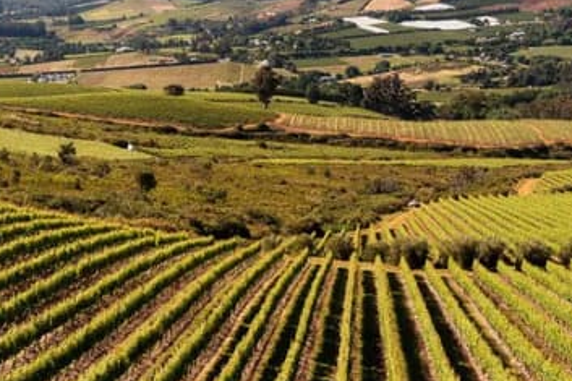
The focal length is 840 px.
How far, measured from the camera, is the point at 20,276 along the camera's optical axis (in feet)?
146

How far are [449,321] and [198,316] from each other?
53.5 ft

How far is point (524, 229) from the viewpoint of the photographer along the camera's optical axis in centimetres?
7560

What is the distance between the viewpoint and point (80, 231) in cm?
5455

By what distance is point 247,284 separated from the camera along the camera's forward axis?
54217 millimetres

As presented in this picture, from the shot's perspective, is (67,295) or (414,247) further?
(414,247)

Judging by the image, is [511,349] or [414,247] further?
[414,247]

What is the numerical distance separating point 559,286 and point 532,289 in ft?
5.80

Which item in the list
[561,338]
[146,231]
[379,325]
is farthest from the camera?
[146,231]

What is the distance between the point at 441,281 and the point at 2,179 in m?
41.2

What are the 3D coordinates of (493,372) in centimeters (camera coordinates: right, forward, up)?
(963, 3861, -842)

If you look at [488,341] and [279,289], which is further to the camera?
[279,289]

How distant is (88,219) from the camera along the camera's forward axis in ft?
205

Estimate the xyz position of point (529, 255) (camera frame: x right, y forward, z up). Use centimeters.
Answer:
(1912, 6531, -511)

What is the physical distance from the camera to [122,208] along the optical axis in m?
75.0

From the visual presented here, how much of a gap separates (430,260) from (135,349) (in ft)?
132

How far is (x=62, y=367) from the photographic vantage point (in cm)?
3625

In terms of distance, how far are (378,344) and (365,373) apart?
5836 mm

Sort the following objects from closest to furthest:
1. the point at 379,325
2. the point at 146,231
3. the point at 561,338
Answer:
the point at 561,338
the point at 379,325
the point at 146,231

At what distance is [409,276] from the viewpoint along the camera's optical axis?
66792 millimetres

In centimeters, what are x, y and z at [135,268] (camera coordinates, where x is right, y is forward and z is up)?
(-911, 5112, -473)

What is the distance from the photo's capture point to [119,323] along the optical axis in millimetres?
42741

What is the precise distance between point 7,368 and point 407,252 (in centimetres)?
4399
